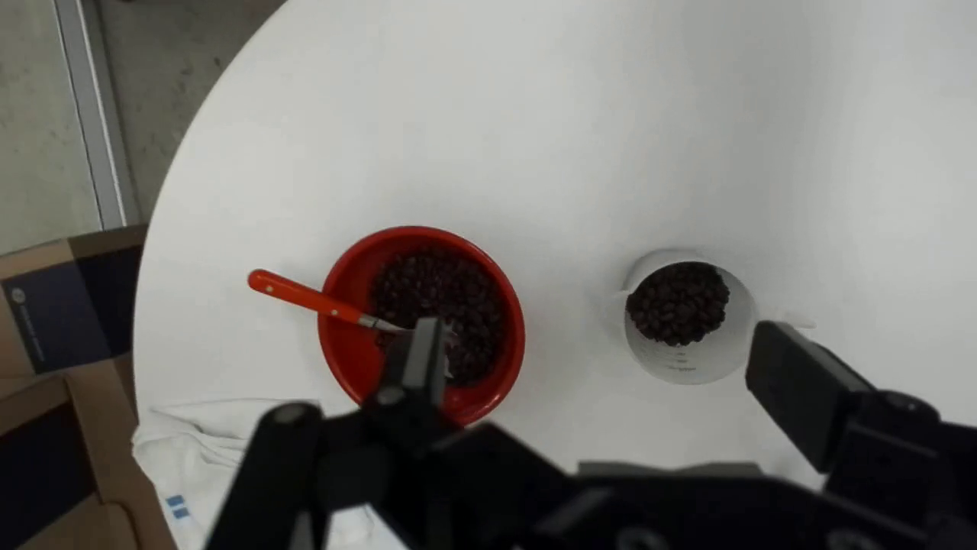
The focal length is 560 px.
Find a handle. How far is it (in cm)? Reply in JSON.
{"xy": [266, 281], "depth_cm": 43.0}
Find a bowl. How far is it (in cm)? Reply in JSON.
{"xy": [354, 356], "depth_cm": 48.7}
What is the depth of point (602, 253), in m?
0.447
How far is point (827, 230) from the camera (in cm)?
41.3
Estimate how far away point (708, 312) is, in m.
0.412
